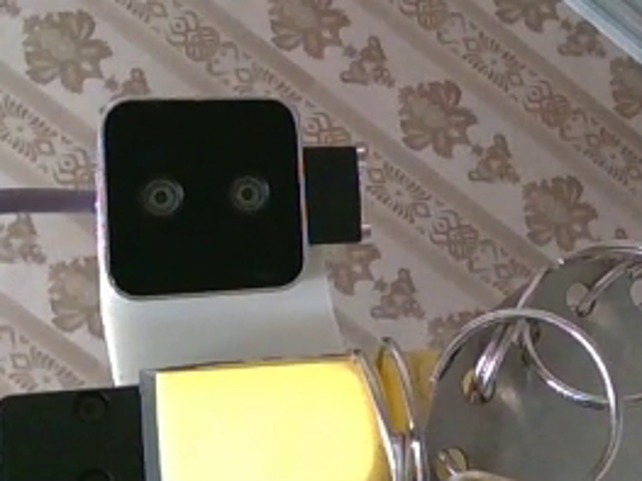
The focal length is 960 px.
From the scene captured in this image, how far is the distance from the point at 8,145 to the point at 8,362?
0.167m

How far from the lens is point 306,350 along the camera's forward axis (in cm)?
20.5

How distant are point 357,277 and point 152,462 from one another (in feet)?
2.121

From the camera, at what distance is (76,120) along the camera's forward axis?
0.763 metres

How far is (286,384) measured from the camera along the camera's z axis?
122mm

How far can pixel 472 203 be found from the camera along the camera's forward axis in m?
0.805

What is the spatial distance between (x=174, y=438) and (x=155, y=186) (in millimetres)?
82

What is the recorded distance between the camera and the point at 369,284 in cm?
79.1

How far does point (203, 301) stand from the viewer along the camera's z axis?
20.2cm

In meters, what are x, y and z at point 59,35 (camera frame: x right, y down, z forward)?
(-0.206, -0.163, 0.763)

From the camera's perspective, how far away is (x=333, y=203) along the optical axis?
0.714 feet

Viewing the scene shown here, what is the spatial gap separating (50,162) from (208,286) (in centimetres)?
59.2

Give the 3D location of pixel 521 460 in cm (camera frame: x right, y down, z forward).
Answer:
(2.7, 3.0, 13.0)

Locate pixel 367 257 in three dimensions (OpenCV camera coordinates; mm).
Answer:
(39, 13, 791)

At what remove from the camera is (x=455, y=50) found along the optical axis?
31.75 inches

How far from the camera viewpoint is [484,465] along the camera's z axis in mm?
124

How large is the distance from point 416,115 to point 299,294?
0.612 meters
